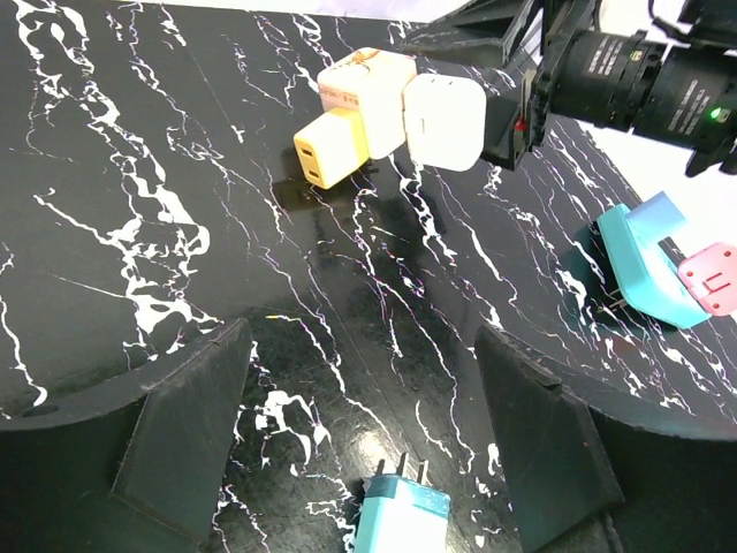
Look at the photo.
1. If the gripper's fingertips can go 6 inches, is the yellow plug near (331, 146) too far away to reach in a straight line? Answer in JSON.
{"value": true}
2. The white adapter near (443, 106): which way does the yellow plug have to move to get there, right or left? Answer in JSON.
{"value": "right"}
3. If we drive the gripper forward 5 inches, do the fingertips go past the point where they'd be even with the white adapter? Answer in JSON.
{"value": false}
